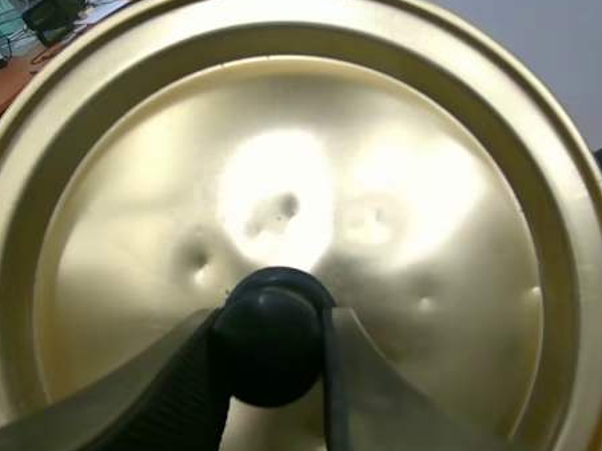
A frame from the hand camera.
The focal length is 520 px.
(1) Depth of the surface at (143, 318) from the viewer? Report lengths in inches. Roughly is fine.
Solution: About 6 in from the camera.
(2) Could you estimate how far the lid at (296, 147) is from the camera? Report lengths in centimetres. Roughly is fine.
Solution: The depth is 15 cm.
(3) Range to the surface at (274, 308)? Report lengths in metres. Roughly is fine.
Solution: About 0.12 m from the camera.
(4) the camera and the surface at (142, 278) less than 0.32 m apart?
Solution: Yes.
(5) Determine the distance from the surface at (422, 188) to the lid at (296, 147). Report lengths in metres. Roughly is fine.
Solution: Estimated: 0.04 m.
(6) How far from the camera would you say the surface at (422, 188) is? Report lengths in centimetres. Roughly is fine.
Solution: Estimated at 15 cm.
